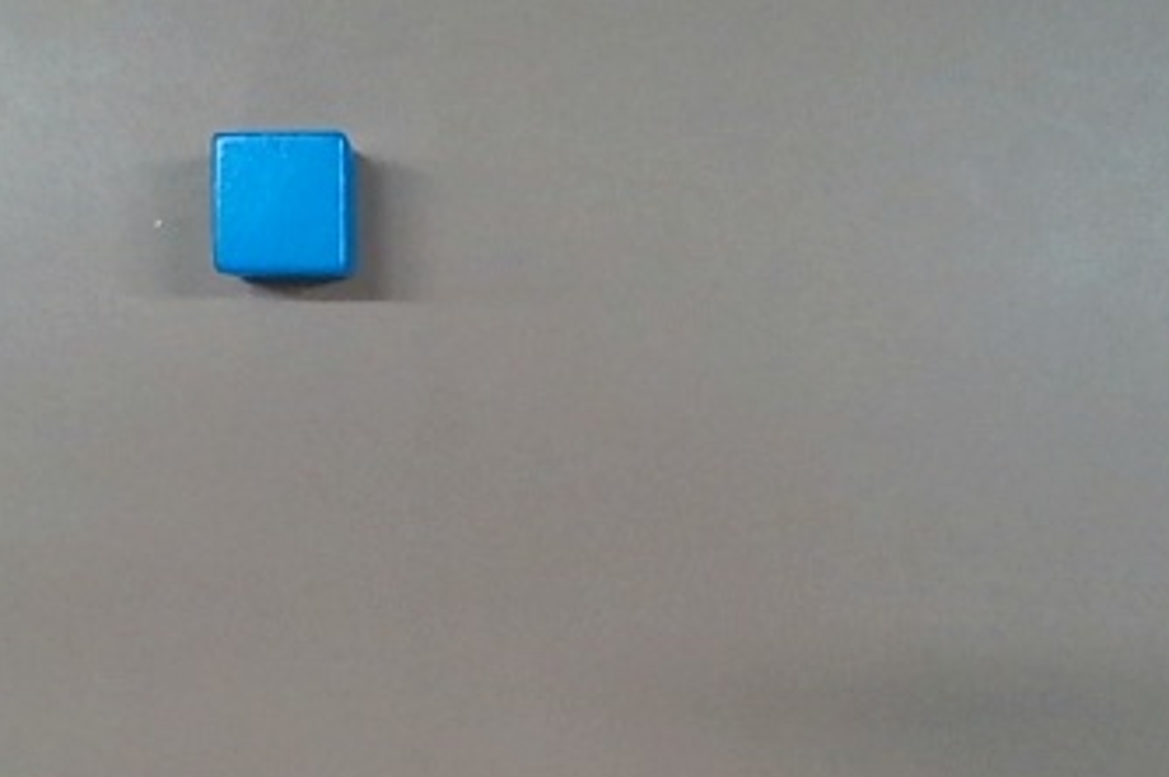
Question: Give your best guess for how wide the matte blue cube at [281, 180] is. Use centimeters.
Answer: Just about 5.1 cm.

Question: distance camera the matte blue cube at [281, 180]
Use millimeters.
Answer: I'd say 488 mm.

